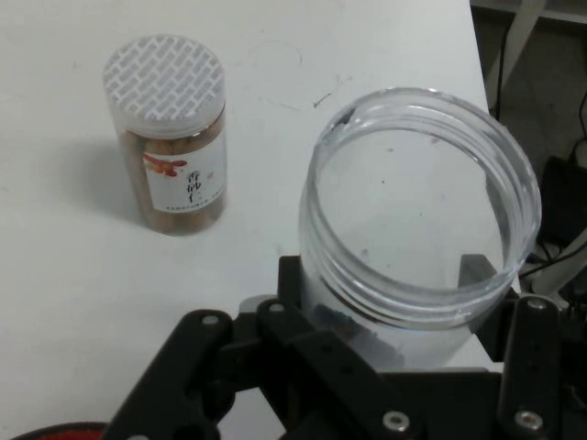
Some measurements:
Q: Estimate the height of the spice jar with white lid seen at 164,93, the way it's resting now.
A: As it sits, the spice jar with white lid seen at 164,93 is 11.7cm tall.
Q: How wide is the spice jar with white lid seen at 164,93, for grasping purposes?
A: The spice jar with white lid seen at 164,93 measures 5.8cm across.
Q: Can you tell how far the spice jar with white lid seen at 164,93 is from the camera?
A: The image puts the spice jar with white lid seen at 164,93 at a depth of 29.2cm.
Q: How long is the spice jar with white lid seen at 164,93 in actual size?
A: Taking its longest dimension, the spice jar with white lid seen at 164,93 measures about 12.8cm.
